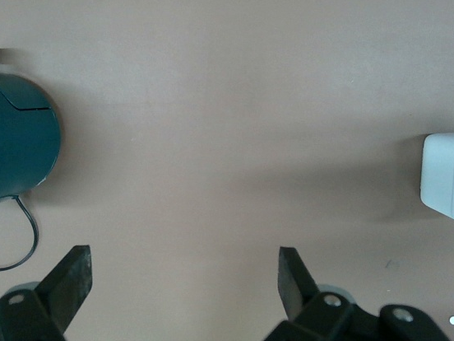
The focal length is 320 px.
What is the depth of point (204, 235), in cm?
63.5
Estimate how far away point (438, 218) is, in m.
0.625
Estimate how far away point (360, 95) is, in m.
0.598
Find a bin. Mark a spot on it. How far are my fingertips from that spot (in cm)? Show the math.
Where the fingertips would meet: pixel (184, 267), depth ≈ 16.4 cm
Bin: pixel (445, 176), depth ≈ 54.4 cm
Ahead = object depth - fingertip depth = 54.4 - 16.4 = 38.0 cm
Right of the fingertips ≈ 42.5 cm
Down from the fingertips ≈ -1.1 cm
Total distance = √(ahead² + right² + down²) = √(38.0² + 42.5² + (-1.1)²) = 57.0 cm
